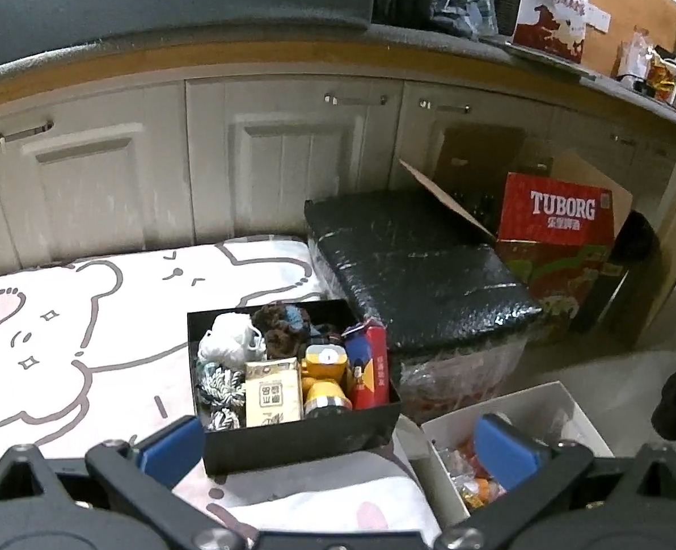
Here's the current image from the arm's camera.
What's the range from the camera to the spot at column 432, row 51, in centimeters? Return JSON. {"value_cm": 59.6}
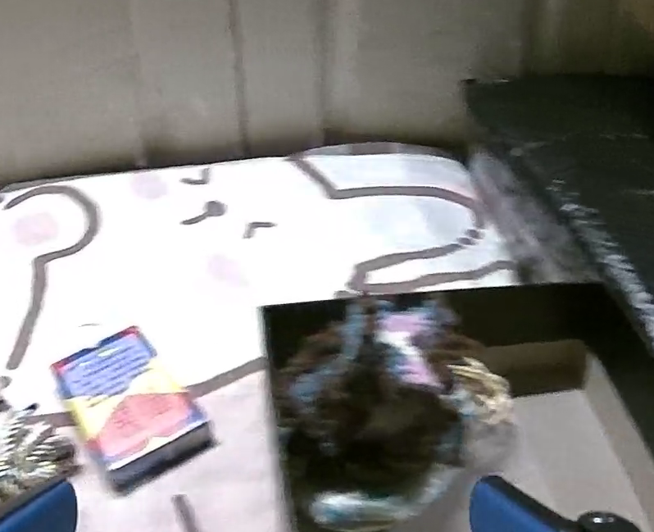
What's the range from the camera to the spot at column 437, row 524, in centimeters? Return JSON. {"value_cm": 27.1}
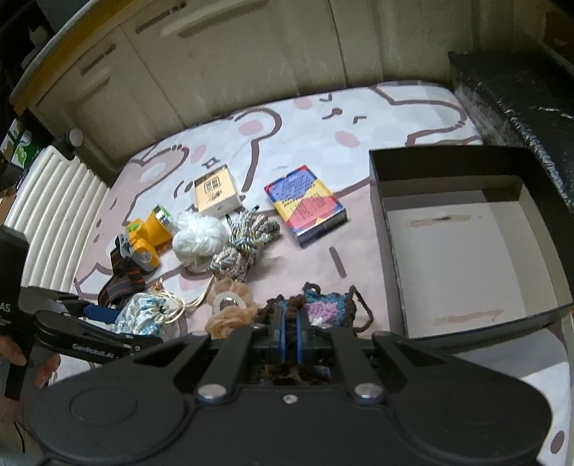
What's the range from the camera to the spot at column 342, row 252, in centimeters? Return JSON. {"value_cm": 26.2}
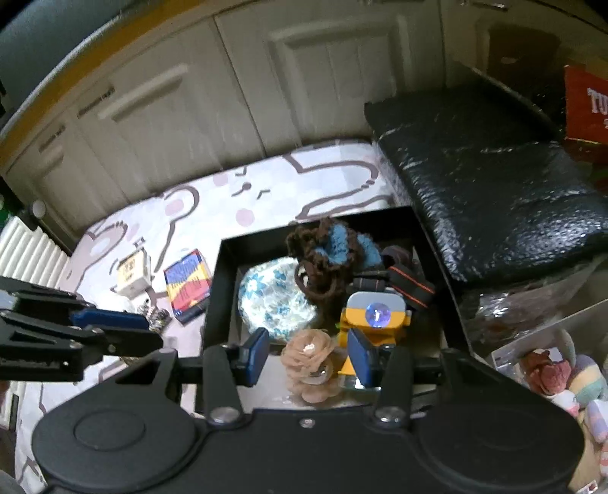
What's the range from the camera to the spot at column 530, row 177, in centimeters? Return JSON. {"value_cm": 22.3}
